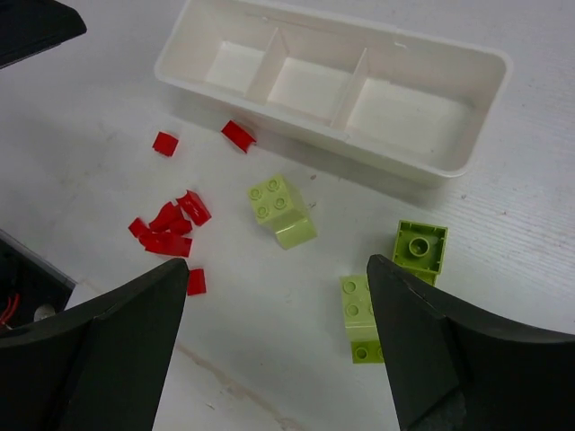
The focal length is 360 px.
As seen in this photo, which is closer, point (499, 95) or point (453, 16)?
point (499, 95)

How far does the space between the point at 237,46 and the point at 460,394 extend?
0.385 meters

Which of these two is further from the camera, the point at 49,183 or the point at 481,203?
the point at 49,183

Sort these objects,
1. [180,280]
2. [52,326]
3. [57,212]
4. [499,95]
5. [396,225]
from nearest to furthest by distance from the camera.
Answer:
[52,326] → [180,280] → [499,95] → [396,225] → [57,212]

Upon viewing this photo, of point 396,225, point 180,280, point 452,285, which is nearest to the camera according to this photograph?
point 180,280

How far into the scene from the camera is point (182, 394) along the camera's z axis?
12.94 inches

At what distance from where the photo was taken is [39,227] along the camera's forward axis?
1.365ft

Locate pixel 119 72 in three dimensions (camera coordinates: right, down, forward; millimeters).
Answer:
(-203, -175, 421)

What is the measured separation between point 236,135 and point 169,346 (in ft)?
0.818

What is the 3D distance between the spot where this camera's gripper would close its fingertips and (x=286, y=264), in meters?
0.176

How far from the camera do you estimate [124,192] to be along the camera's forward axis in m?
0.389

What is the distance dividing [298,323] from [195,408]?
126 mm

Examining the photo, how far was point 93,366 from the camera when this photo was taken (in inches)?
3.10

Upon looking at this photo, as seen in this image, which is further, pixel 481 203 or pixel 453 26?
pixel 453 26

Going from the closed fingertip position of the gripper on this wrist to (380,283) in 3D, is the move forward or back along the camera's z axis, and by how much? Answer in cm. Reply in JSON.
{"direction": "back", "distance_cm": 2.0}

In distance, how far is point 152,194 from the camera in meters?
0.378

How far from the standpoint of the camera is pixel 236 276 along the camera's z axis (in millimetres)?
335

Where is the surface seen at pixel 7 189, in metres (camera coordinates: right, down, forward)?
(-0.355, -0.036, 0.442)

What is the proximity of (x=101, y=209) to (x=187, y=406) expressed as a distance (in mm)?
228

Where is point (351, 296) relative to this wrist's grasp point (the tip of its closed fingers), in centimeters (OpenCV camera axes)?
(4.9, 3.5, 9.8)

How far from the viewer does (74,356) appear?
0.072 metres

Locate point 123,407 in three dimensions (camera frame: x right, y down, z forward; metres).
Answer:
(-0.044, 0.050, 0.092)

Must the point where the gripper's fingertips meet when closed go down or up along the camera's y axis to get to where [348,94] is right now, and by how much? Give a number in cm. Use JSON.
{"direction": "up", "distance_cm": 12.2}

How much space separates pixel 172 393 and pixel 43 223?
256 millimetres

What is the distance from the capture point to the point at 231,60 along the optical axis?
37.4cm

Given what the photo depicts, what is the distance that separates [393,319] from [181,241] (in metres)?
0.264

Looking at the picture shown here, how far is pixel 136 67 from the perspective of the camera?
1.360ft
